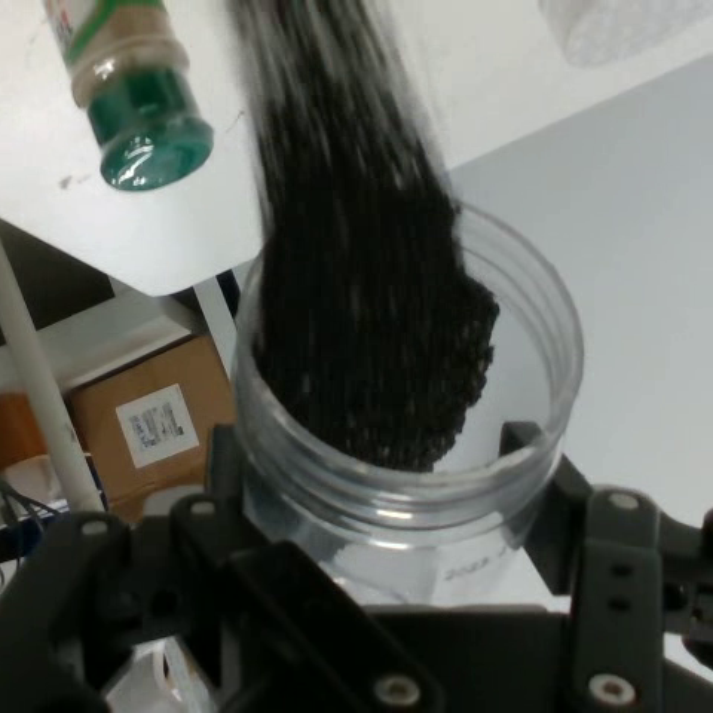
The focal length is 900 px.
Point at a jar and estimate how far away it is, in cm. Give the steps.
Position in the image: (127, 60)
Endpoints: (77, 102), (188, 64)
Span in pixels = sqrt((188 - 77)^2 + (102 - 64)^2) = 117 px
True span: about 3.6 cm
Depth = focal length * true span / span in pixels = 900 * 3.6 / 117 = 27.7 cm
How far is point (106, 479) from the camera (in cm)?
131.7
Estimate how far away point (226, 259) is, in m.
0.741
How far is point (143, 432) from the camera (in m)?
1.302
